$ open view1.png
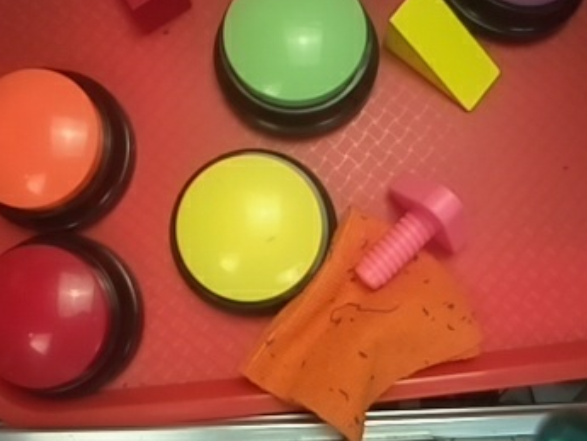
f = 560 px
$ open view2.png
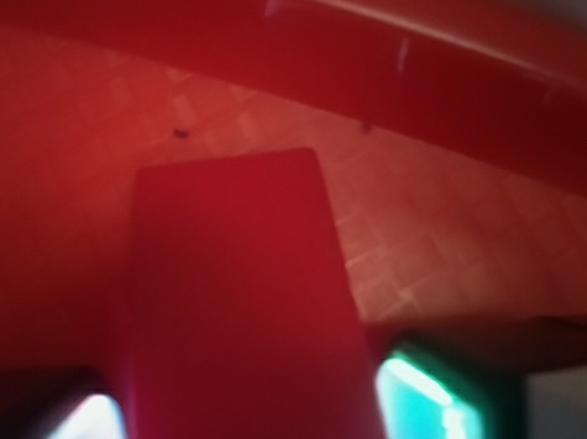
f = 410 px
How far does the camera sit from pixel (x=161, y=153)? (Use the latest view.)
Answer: approx. 69mm
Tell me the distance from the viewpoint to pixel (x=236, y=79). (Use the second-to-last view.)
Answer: approx. 300mm
